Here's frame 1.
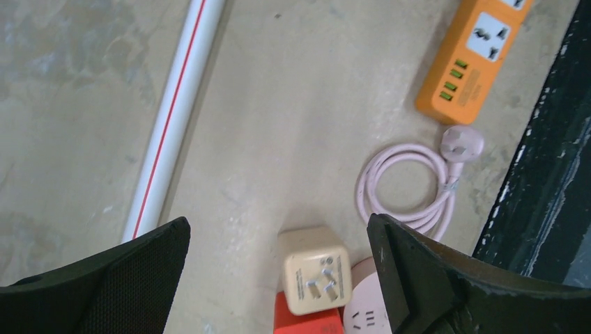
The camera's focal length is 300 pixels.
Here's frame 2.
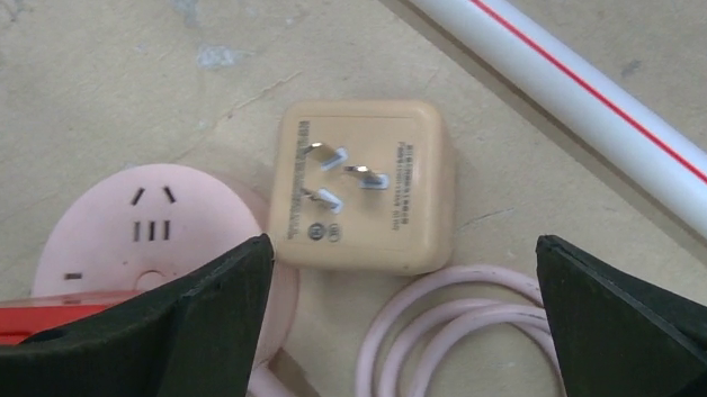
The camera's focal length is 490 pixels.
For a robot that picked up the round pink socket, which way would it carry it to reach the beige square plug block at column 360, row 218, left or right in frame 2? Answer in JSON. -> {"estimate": "right"}
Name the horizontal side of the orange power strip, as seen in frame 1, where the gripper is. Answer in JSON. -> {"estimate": "left"}
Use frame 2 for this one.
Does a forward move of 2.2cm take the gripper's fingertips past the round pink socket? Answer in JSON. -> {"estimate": false}
